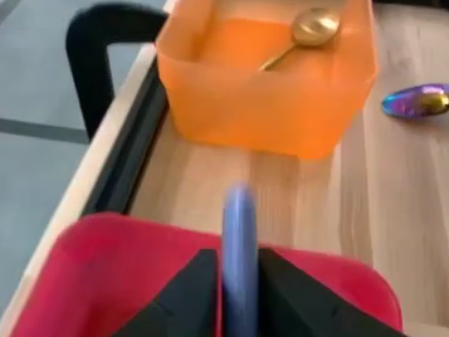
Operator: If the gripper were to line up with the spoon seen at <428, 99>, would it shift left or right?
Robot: Right.
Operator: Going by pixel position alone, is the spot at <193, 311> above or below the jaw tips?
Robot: Below.
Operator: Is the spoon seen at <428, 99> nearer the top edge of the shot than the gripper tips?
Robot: Yes.
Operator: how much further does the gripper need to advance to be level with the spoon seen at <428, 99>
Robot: 7.7 in.
